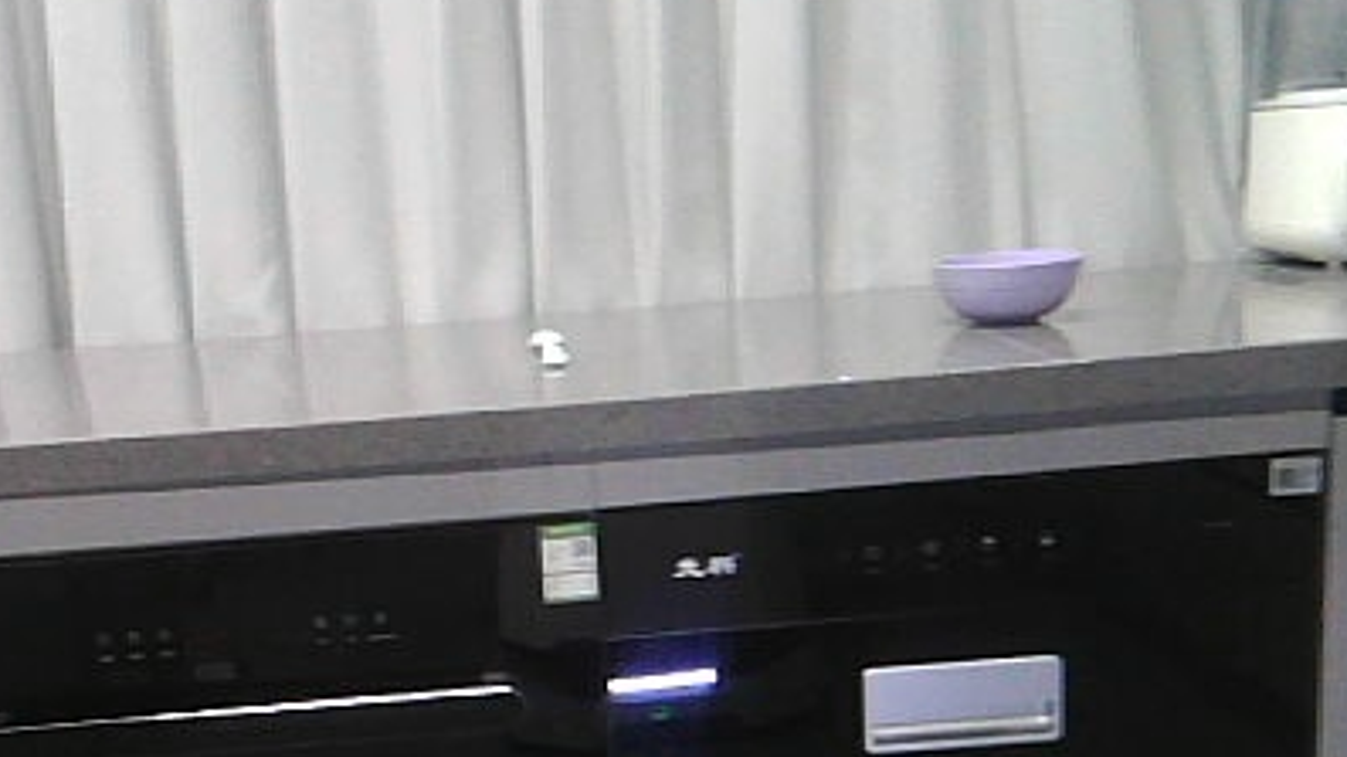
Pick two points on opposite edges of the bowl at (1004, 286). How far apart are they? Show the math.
Physical size: about 11.3 cm
Endpoints: (938, 286), (1070, 286)
Size in the image = 1070 - 938 = 132 px
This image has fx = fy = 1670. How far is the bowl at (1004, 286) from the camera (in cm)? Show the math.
Depth = focal length * physical size / size in the image = 1670 * 11.3 / 132 = 143.0 cm
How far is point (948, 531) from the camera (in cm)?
135.4
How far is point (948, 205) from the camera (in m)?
1.90
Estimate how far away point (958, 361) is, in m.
1.36
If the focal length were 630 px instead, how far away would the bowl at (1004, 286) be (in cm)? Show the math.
Depth = focal length * physical size / size in the image = 630 * 11.3 / 132 = 53.9 cm
